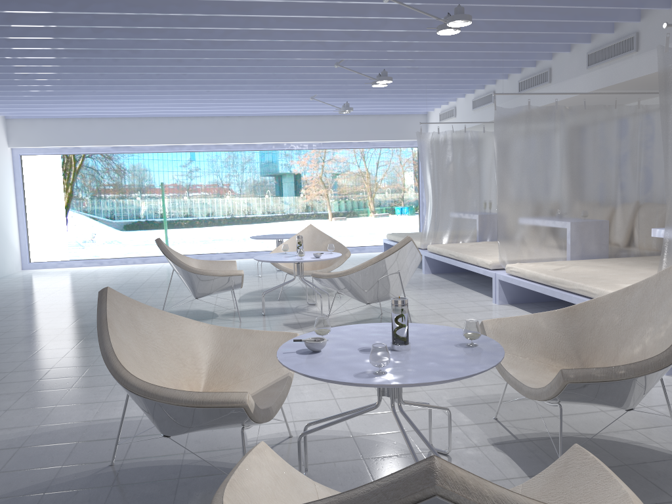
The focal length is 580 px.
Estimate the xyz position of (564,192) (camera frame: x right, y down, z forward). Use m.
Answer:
(2.20, -0.57, 5.60)

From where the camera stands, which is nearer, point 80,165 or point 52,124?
point 52,124

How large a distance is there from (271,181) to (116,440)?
31.7 feet

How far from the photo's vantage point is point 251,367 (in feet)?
8.54

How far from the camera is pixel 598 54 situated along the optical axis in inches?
214

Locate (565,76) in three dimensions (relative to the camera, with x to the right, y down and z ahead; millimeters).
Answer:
(2377, -1820, 6032)

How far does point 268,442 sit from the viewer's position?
103 inches

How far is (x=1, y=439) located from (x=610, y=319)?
289 centimetres

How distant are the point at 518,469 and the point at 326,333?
934 mm

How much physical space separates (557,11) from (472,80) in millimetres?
2830

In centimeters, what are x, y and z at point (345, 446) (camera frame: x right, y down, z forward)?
(4, 85, 255)

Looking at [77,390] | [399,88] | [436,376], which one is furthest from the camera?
[399,88]

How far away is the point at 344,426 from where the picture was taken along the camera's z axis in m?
2.78

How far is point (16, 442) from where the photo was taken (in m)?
2.71

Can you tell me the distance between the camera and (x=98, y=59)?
5840mm

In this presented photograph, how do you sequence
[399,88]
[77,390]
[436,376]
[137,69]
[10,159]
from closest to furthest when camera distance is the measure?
[436,376] → [77,390] → [137,69] → [399,88] → [10,159]

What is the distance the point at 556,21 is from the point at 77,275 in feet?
23.7

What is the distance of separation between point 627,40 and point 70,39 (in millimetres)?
4866

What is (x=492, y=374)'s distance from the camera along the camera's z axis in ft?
11.4

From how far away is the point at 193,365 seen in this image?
8.43ft

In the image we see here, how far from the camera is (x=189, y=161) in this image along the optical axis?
1153 cm

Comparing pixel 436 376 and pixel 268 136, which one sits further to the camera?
pixel 268 136
